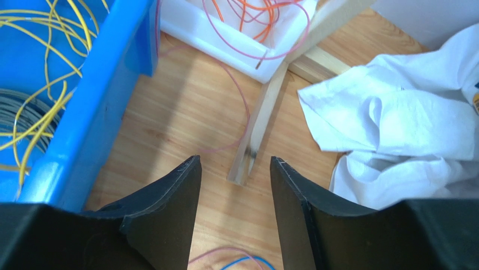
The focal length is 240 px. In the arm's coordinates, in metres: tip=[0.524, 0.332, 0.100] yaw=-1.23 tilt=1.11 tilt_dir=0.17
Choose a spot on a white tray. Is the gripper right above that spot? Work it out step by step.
White tray: pixel (225, 39)
Where the gripper would land: (209, 168)
Gap right in the picture ≈ 0.001 m
Gap up in the picture ≈ 0.102 m
Picture right, in the arm's axes = (cos(yaw), sin(yaw)) = (cos(-1.23), sin(-1.23)) = (0.334, -0.942)
Picture up, in the arm's axes = (-sin(yaw), cos(yaw)) = (0.942, 0.334)
Move = gap right * picture right + gap up * picture up = 0.001 * (0.334, -0.942) + 0.102 * (0.942, 0.334) = (0.096, 0.033) m
Target = tip + move = (0.524, 0.332) + (0.096, 0.033) = (0.620, 0.365) m
Length of the move = sqrt(0.096^2 + 0.033^2) = 0.102 m
Lined up (within 0.02 m)? 0.102 >= 0.02, so no
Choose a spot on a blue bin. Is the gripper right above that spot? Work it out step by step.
Blue bin: pixel (84, 112)
Where the gripper would land: (209, 168)
Gap right in the picture ≈ -0.075 m
Gap up in the picture ≈ 0.015 m
Picture right, in the arm's axes = (cos(yaw), sin(yaw)) = (cos(-1.23), sin(-1.23)) = (0.334, -0.942)
Picture up, in the arm's axes = (-sin(yaw), cos(yaw)) = (0.942, 0.334)
Move = gap right * picture right + gap up * picture up = -0.075 * (0.334, -0.942) + 0.015 * (0.942, 0.334) = (-0.011, 0.076) m
Target = tip + move = (0.524, 0.332) + (-0.011, 0.076) = (0.513, 0.408) m
Length of the move = sqrt((-0.011)^2 + 0.076^2) = 0.077 m
Lined up (within 0.02 m)? 0.077 >= 0.02, so no
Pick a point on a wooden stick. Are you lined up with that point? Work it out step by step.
Wooden stick: pixel (264, 118)
Where the gripper would land: (209, 168)
Gap right in the picture ≈ 0.044 m
Gap up in the picture ≈ 0.044 m
Picture right, in the arm's axes = (cos(yaw), sin(yaw)) = (cos(-1.23), sin(-1.23)) = (0.334, -0.942)
Picture up, in the arm's axes = (-sin(yaw), cos(yaw)) = (0.942, 0.334)
Move = gap right * picture right + gap up * picture up = 0.044 * (0.334, -0.942) + 0.044 * (0.942, 0.334) = (0.056, -0.027) m
Target = tip + move = (0.524, 0.332) + (0.056, -0.027) = (0.580, 0.305) m
Length of the move = sqrt(0.056^2 + (-0.027)^2) = 0.062 m
Lined up (within 0.02 m)? 0.062 >= 0.02, so no
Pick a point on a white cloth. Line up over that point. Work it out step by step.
White cloth: pixel (393, 118)
Where the gripper would land: (209, 168)
Gap right in the picture ≈ 0.165 m
Gap up in the picture ≈ 0.047 m
Picture right, in the arm's axes = (cos(yaw), sin(yaw)) = (cos(-1.23), sin(-1.23)) = (0.334, -0.942)
Picture up, in the arm's axes = (-sin(yaw), cos(yaw)) = (0.942, 0.334)
Move = gap right * picture right + gap up * picture up = 0.165 * (0.334, -0.942) + 0.047 * (0.942, 0.334) = (0.099, -0.140) m
Target = tip + move = (0.524, 0.332) + (0.099, -0.140) = (0.623, 0.192) m
Length of the move = sqrt(0.099^2 + (-0.140)^2) = 0.171 m
Already lined up (within 0.02 m)? 0.171 >= 0.02, so no
